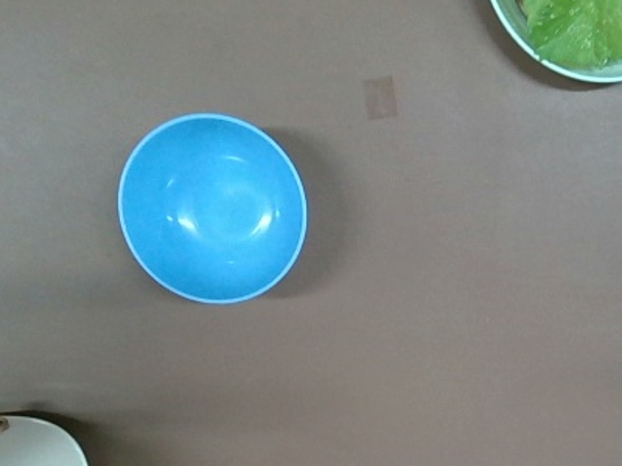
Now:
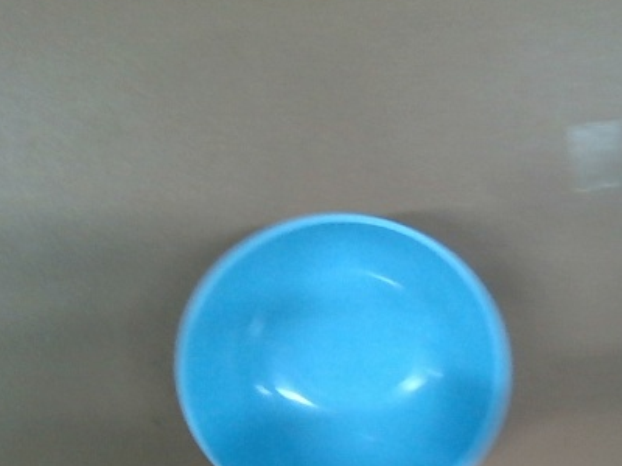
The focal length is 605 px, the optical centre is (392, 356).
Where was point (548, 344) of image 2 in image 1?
[355, 215]
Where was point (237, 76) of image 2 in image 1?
[164, 39]
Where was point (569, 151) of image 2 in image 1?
[363, 93]
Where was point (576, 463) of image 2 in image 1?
[378, 298]
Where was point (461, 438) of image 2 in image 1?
[286, 256]
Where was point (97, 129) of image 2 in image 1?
[80, 66]
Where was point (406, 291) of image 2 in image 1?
[260, 170]
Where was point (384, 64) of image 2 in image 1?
[251, 36]
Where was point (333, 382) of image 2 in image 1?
[218, 228]
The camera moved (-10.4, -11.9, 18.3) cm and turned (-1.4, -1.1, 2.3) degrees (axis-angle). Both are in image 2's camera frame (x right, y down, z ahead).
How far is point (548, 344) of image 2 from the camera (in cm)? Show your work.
Match in image 1: (355, 215)
Lens distortion: small
Without the rotation = (355, 215) rotated by (1.4, 1.1, -2.3) degrees = (361, 201)
Shift in x = 361 − 548 = -187 px
Pixels from centre = 361 − 392 = -31 px
Depth = (focal length × move right − pixels from centre × move ahead) ÷ shift = (605 × (-10.4) − (-31) × 18.3) ÷ (-187) = (-6292 − (-567.3)) ÷ (-187) = -5724.7 ÷ (-187) = 30.6 cm
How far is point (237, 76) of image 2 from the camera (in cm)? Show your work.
Match in image 1: (164, 39)
Lens distortion: small
Without the rotation = (164, 39) rotated by (1.4, 1.1, -2.3) degrees = (161, 32)
Shift in x = 161 − 237 = -76 px
Pixels from centre = 161 − 392 = -231 px
Depth = (focal length × move right − pixels from centre × move ahead) ÷ shift = (605 × (-10.4) − (-231) × 18.3) ÷ (-76) = (-6292 − (-4227.3)) ÷ (-76) = -2064.7 ÷ (-76) = 27.2 cm
